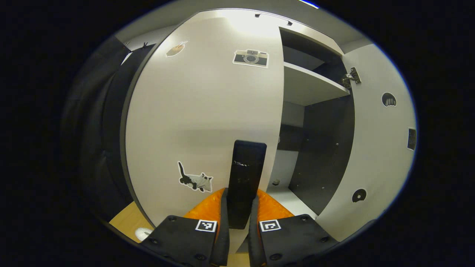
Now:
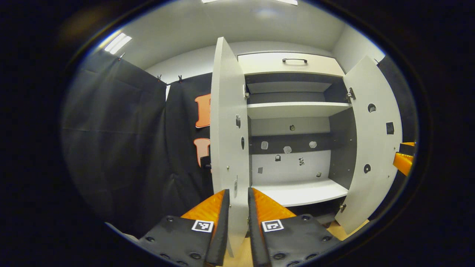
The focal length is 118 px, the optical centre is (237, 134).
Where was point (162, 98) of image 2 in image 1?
[117, 64]
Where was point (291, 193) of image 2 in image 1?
hidden
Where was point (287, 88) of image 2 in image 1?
hidden
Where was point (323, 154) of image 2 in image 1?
[286, 155]
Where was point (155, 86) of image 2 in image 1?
[117, 53]
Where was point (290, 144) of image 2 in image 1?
hidden
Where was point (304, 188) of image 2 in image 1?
hidden
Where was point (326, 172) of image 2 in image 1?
[286, 181]
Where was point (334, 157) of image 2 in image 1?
[301, 163]
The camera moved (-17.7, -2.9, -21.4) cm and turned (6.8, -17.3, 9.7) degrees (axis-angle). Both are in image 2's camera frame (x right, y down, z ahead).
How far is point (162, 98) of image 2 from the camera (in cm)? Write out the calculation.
Match in image 1: (117, 64)
Lens distortion: too large to triangulate
Depth ~ 89.3 cm
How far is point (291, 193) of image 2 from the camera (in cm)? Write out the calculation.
Match in image 1: hidden, so can't triangulate
Depth ~ 48.4 cm
